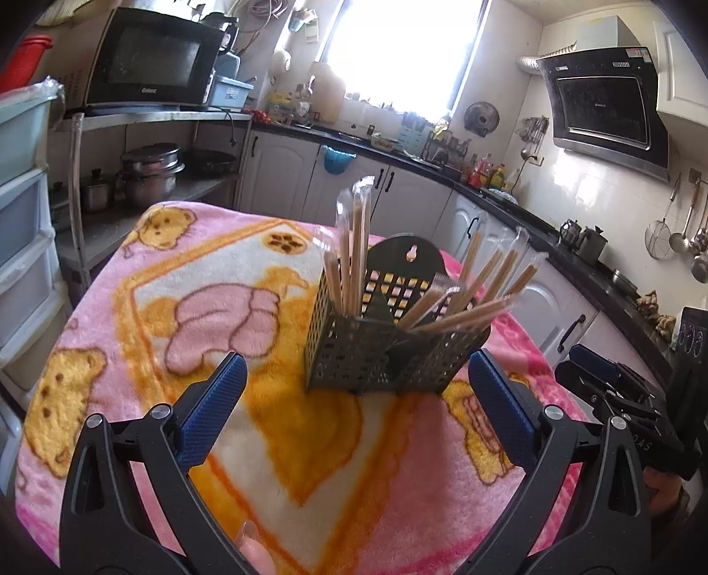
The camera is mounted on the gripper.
pixel (295, 504) camera depth: 16.4 cm
pixel (346, 237) depth: 17.6 cm
distance from camera to pixel (249, 300): 35.8 cm
